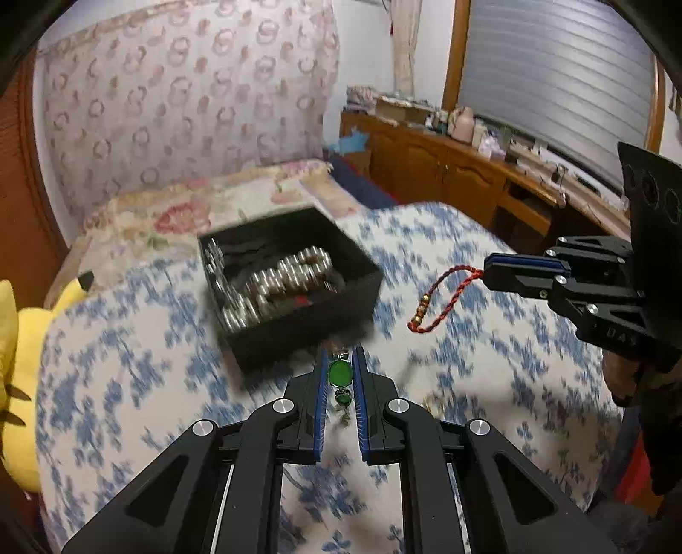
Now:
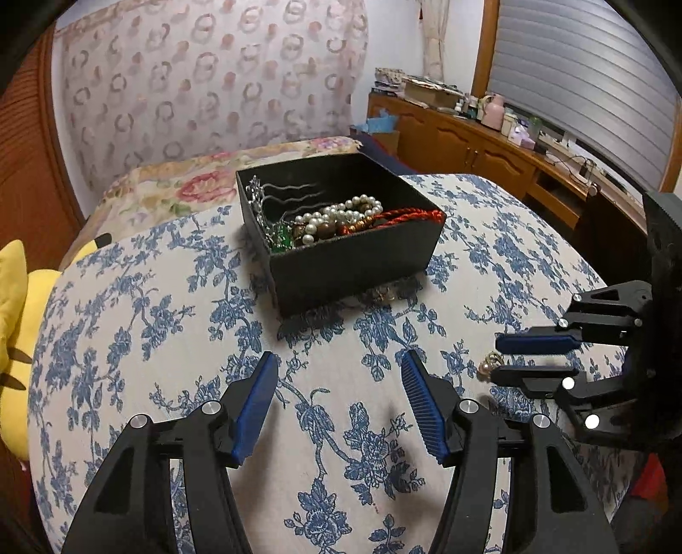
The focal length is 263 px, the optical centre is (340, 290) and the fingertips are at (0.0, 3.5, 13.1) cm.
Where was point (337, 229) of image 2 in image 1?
[287, 291]
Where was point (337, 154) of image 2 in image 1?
[291, 211]
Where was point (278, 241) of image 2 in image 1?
[235, 308]
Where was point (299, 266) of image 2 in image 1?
[250, 338]
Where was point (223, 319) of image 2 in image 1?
[196, 373]
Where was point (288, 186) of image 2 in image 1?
[246, 243]
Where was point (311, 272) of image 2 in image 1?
[264, 337]
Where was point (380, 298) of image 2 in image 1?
[327, 350]
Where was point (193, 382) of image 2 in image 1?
[176, 426]
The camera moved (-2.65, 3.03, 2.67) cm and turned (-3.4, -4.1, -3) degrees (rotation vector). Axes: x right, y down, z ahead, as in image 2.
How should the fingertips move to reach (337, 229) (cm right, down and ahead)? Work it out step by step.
Same point in image 1: (287, 291)
Lens distortion: small
With the camera's turn undone = (287, 291) rotated by (3.4, 4.1, 3) degrees = (307, 273)
Parallax in y = 273 - 229 = 44 px
Pixels from centre = 273 - 290 = -17 px
Depth = (focal length · move down - pixels from centre · move ahead) / parallax = (263 · 3.03 - (-17) · 2.67) / 44 = (796.89 - (-45.39)) / 44 = 842.28 / 44 = 19.1 cm
Right of the camera = (x - centre x) · depth / focal length = (337 - 340) · 19.1 / 263 = -0.2 cm
Down from the camera = (y - centre y) · depth / focal length = (229 - 290) · 19.1 / 263 = -4.4 cm
From the fingertips = (right, down, depth) - fingertips = (-0.2, -4.4, 19.1) - (0.0, 3.5, 13.1) = (-0.2, -7.9, 6.0) cm
Between the fingers? no
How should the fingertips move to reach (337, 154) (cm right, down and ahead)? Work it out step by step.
Same point in image 1: (291, 211)
Lens distortion: too large to triangulate
Estimated depth ≈ 23.2 cm
Right of the camera ≈ -0.3 cm
Down from the camera ≈ -13.2 cm
From the fingertips = (right, down, depth) - fingertips = (-0.3, -13.2, 23.2) - (0.0, 3.5, 13.1) = (-0.3, -16.7, 10.1) cm
Between the fingers? no
